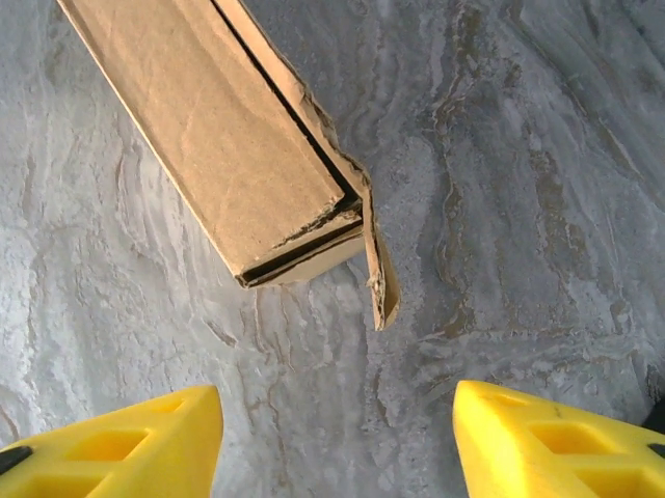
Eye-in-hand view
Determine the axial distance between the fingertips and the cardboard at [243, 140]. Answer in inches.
Approx. 3.0 in.
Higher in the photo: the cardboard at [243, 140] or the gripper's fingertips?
The cardboard at [243, 140] is higher in the photo.
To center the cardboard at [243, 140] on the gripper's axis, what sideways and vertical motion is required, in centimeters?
You'd move 3.2 cm to the left and 4.6 cm up.
